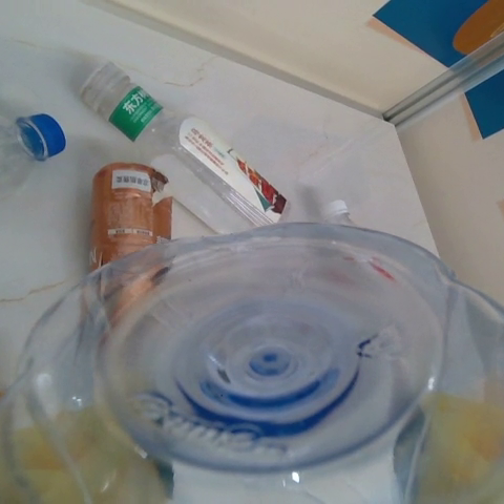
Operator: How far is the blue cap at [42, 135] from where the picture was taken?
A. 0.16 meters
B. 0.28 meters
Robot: B. 0.28 meters
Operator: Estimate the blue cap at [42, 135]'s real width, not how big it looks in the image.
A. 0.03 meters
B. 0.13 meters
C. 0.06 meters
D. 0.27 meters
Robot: A. 0.03 meters
